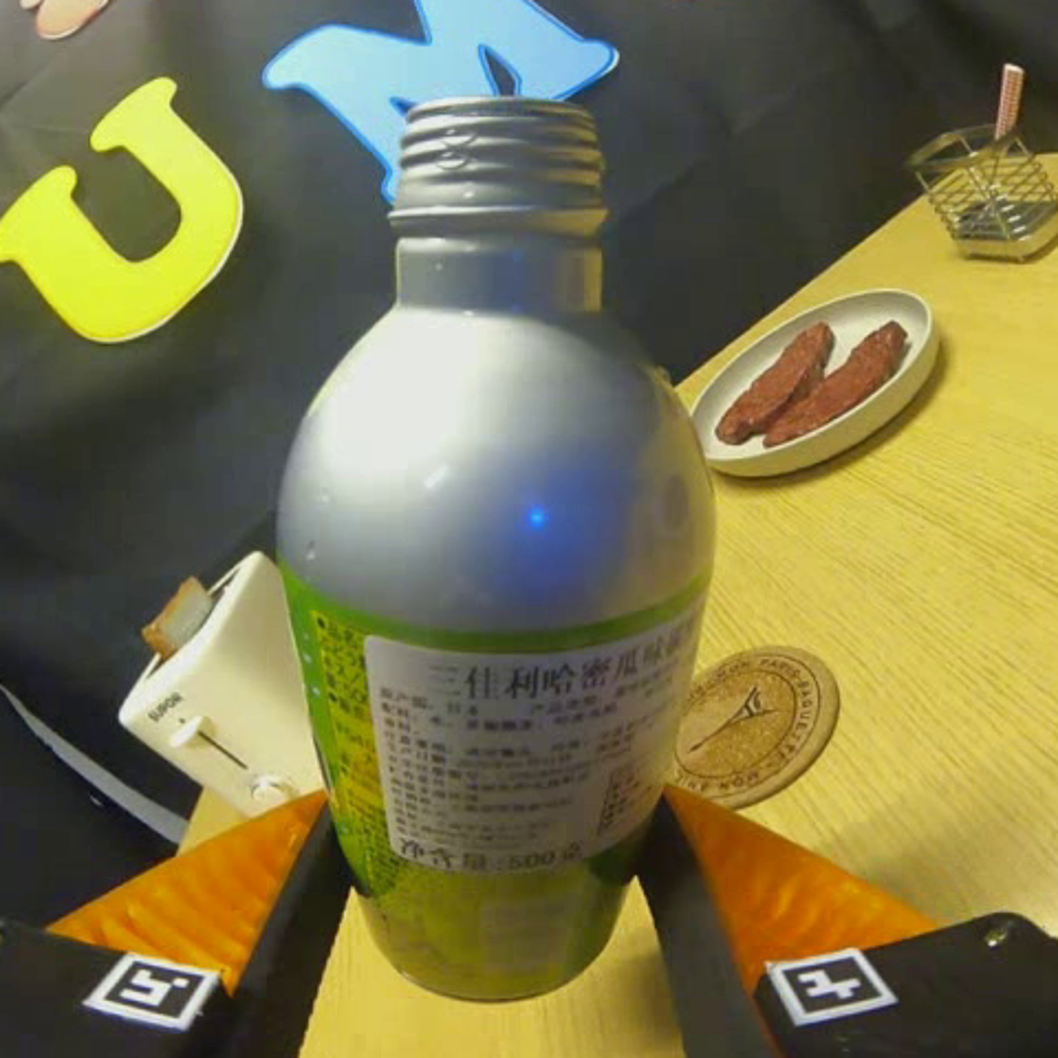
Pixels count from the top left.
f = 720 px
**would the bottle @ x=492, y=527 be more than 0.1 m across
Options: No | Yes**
No

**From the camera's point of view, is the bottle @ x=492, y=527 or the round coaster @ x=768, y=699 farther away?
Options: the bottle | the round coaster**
the round coaster

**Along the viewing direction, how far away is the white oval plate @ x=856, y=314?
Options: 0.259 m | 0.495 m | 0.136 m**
0.495 m

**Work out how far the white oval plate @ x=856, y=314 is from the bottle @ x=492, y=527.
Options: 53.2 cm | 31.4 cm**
53.2 cm

